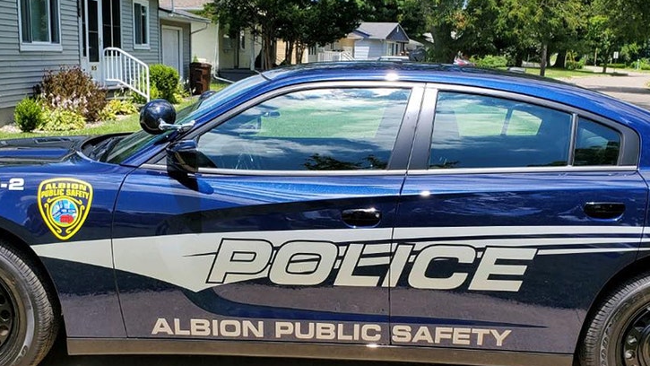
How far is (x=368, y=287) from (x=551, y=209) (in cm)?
89

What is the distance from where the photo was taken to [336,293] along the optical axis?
3.50 metres

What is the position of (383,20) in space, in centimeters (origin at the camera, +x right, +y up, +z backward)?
(567, 1577, -7506)

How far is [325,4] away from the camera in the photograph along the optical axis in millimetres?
35414

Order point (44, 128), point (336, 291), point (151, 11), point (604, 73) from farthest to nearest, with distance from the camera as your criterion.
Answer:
1. point (604, 73)
2. point (151, 11)
3. point (44, 128)
4. point (336, 291)

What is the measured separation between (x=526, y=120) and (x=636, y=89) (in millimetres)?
44848

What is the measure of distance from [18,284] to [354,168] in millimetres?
1644

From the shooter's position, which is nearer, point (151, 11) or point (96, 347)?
point (96, 347)

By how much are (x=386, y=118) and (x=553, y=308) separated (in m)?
1.17

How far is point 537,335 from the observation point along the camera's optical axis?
3508 millimetres

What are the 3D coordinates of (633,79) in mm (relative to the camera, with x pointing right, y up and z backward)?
(24715, 8291, -61374)

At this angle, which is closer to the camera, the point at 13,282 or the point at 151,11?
the point at 13,282

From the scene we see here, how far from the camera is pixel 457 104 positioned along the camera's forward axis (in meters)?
3.63

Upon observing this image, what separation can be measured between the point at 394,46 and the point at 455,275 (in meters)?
67.0

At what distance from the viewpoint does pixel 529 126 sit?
3610 millimetres

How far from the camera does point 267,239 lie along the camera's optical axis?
347cm

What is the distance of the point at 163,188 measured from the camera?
354 centimetres

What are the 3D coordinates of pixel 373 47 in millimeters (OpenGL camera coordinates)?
(4007, 11113, -63753)

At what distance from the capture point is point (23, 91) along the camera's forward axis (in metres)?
15.2

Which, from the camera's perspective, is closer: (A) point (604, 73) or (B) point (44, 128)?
(B) point (44, 128)

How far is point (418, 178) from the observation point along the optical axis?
3500mm

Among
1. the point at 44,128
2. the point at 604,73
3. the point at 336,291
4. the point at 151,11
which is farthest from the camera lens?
the point at 604,73

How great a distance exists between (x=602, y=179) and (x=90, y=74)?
15708 mm
